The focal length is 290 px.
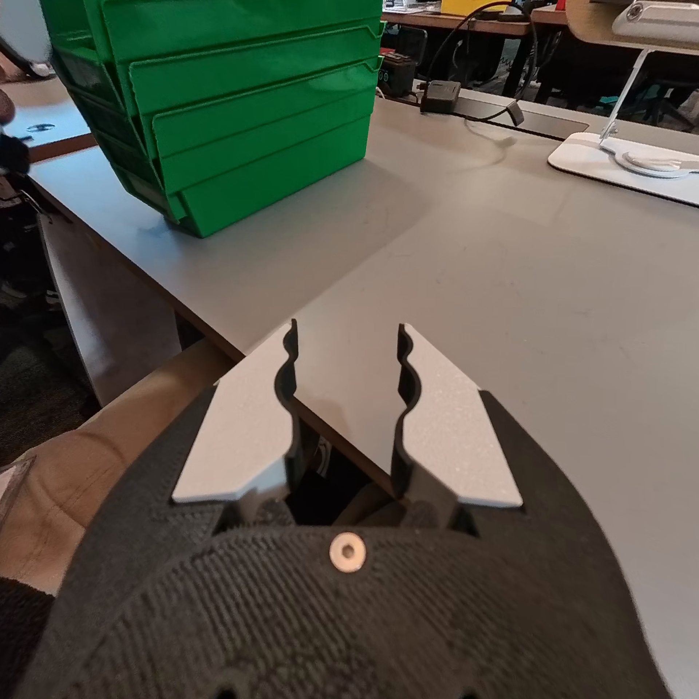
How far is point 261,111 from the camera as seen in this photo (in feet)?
0.85

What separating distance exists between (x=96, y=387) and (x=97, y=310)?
0.15m

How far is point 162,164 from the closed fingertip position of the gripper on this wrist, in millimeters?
198

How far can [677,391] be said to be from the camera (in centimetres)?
19.3

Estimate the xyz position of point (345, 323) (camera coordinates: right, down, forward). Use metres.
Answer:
(-0.003, -0.020, 0.227)

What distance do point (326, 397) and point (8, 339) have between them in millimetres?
1536

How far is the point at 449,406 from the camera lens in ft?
0.28

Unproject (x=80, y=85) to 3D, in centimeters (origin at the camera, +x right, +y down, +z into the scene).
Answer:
(-19.2, -18.9, 20.9)

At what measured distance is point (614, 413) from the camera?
183mm

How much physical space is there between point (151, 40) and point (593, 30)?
424 millimetres

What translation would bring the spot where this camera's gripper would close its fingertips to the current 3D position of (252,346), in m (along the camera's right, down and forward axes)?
(-0.070, 0.012, 0.060)

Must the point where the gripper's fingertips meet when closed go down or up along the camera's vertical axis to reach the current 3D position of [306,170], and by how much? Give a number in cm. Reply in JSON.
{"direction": "up", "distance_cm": 19.5}

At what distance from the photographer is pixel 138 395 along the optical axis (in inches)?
11.91

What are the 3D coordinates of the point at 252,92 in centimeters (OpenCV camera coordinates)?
(-8.0, -21.2, 24.2)

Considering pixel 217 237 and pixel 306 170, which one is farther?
pixel 306 170

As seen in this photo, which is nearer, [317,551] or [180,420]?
[317,551]

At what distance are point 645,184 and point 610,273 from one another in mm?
212

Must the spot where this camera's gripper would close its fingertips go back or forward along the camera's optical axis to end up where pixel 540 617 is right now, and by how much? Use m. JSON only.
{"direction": "back", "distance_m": 0.110}

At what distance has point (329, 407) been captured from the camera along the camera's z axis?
0.18 m

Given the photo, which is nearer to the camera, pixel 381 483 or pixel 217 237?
pixel 381 483

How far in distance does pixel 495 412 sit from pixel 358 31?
1.323 ft

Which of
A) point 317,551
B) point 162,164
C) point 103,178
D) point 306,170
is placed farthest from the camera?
point 103,178

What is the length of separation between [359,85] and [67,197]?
0.36 m

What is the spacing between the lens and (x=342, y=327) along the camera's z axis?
8.83 inches

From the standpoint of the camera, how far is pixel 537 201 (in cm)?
34.4

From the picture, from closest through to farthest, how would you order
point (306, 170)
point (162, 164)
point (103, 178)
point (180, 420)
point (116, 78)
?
point (180, 420) < point (116, 78) < point (162, 164) < point (306, 170) < point (103, 178)

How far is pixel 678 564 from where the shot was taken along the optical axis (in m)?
0.14
